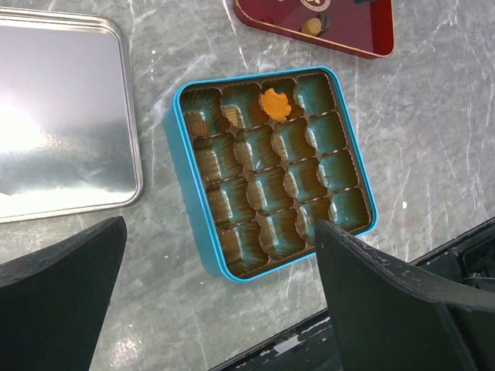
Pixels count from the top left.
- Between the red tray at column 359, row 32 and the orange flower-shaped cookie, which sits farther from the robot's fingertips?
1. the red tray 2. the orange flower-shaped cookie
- 1.
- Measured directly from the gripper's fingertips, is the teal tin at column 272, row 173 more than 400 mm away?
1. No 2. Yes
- 1.
